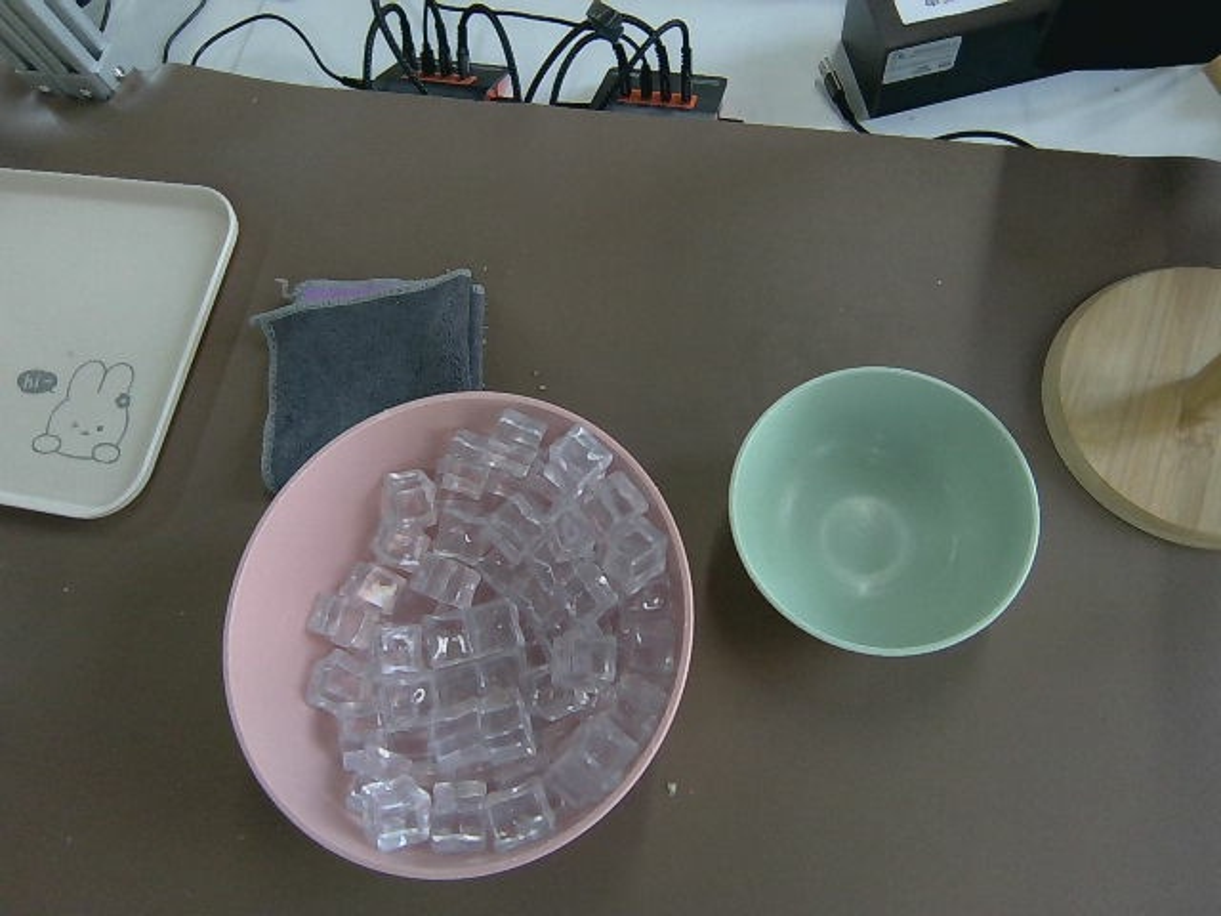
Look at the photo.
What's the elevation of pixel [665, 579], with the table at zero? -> around 3.4 inches
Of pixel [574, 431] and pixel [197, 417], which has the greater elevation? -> pixel [574, 431]
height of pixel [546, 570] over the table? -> around 2.3 inches
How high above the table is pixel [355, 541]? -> around 1.8 inches
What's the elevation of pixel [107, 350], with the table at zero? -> around 0.0 inches
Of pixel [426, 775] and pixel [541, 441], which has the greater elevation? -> pixel [541, 441]
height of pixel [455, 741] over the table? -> around 2.1 inches
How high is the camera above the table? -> around 17.7 inches
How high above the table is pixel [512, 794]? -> around 3.0 inches
